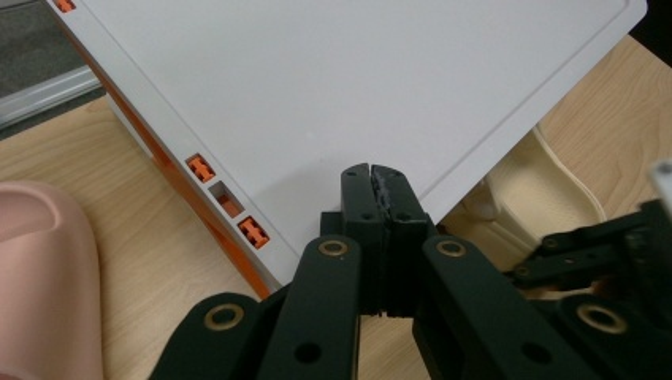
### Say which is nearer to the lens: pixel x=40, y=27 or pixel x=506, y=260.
Pixel x=506, y=260 sits closer.

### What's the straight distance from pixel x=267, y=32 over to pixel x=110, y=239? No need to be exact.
Somewhere around 8 inches.

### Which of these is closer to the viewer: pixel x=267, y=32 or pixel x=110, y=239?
Looks like pixel x=267, y=32.

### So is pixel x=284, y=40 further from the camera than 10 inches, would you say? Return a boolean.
false

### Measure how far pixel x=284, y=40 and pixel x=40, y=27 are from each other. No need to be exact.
Roughly 54 inches.

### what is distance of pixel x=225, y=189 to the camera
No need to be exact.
Somewhere near 4 inches.

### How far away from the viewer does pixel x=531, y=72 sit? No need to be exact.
About 6 inches.

